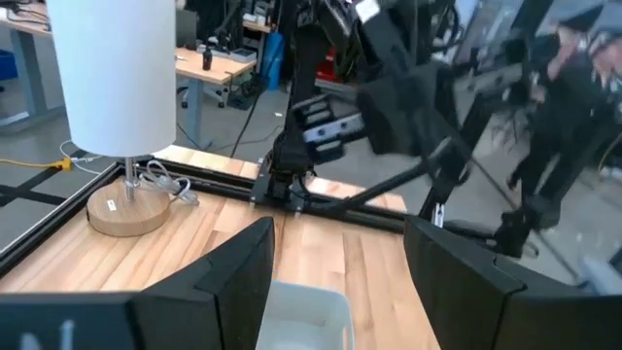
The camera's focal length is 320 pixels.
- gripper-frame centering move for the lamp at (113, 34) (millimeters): left by 272, up by 92
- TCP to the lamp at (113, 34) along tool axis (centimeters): 34.6
